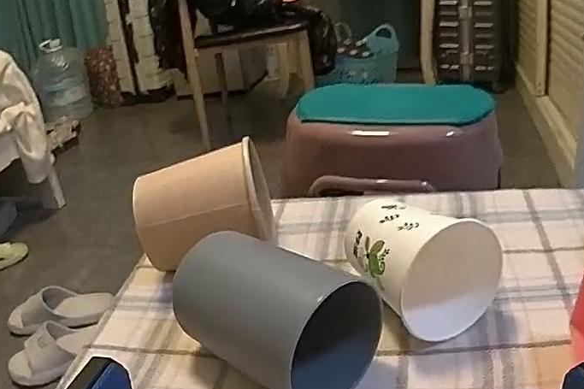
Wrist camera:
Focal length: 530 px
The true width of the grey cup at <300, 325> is 2.6 inches.
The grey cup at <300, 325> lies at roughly 8.9 inches from the camera.
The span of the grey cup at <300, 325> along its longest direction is 4.6 inches.
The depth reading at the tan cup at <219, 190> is 13.5 inches.
